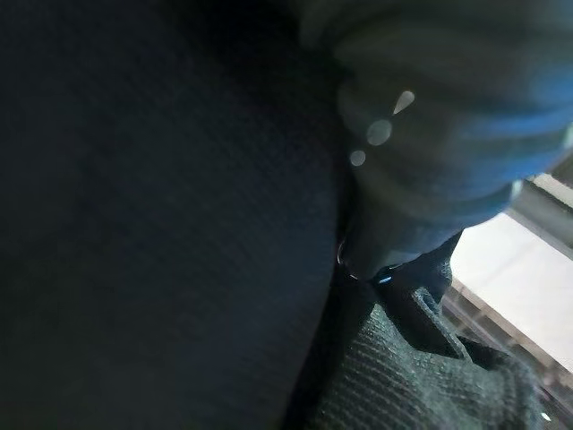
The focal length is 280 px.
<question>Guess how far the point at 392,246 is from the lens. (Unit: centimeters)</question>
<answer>8.0</answer>
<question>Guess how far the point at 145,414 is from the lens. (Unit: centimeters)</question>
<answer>5.8</answer>
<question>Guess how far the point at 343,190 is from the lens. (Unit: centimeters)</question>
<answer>7.6</answer>
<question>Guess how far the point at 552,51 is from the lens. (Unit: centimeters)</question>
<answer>4.6</answer>
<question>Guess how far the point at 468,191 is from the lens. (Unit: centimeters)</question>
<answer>6.8</answer>
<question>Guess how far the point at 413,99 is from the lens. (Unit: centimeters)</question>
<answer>5.8</answer>
